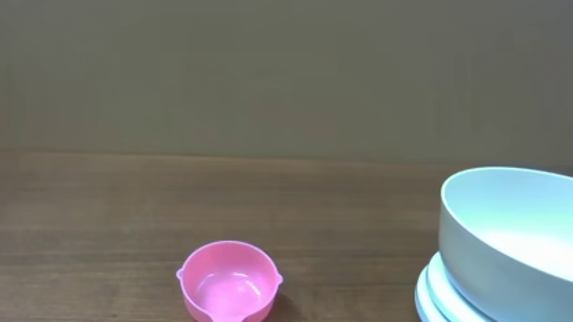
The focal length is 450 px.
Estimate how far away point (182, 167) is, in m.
0.58
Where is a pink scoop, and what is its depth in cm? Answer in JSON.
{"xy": [229, 275], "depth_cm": 36.9}
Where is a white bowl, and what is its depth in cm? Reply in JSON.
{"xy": [566, 253], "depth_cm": 35.7}
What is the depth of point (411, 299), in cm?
38.0
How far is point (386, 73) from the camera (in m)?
0.57
